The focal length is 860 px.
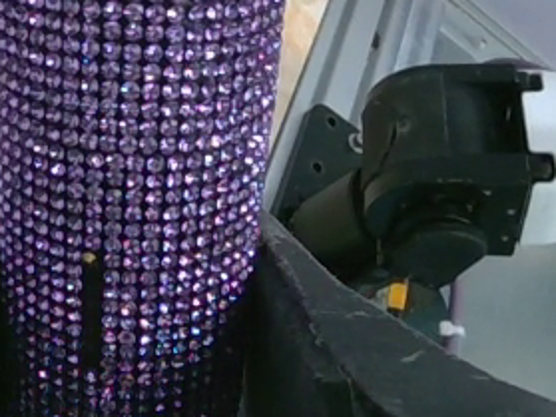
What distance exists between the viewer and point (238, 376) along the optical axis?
82 mm

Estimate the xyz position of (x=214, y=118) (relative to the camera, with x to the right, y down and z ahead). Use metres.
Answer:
(-0.008, -0.011, 0.102)

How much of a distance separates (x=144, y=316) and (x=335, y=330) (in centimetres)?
2.6

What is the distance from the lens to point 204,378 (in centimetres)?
11.7

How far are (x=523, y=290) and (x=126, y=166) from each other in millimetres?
546

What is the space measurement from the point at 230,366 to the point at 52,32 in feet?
0.135

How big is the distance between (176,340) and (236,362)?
0.028 metres

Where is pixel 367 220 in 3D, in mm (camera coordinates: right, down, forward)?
(39, 5, 408)

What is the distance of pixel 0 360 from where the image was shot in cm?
8.2

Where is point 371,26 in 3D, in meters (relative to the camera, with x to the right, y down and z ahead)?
(0.066, -0.132, 0.637)

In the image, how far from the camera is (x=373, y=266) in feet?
1.470

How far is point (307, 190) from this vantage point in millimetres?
521

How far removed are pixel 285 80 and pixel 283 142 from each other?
4.8 cm

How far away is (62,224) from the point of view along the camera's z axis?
104mm

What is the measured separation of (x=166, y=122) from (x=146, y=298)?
23mm

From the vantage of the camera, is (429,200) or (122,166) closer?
(122,166)

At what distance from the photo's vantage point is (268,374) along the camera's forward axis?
0.083m

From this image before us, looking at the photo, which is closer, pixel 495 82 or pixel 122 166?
pixel 122 166

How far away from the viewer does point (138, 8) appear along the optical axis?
0.092 metres

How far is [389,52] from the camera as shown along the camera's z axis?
0.635 meters

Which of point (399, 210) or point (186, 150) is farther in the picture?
point (399, 210)
